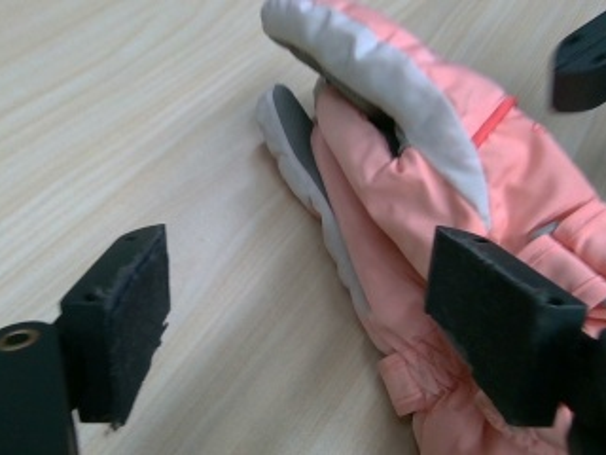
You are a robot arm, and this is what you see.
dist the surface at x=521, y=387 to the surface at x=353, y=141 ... 4.7 inches
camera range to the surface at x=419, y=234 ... 6.0 inches
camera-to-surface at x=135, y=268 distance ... 3.0 inches
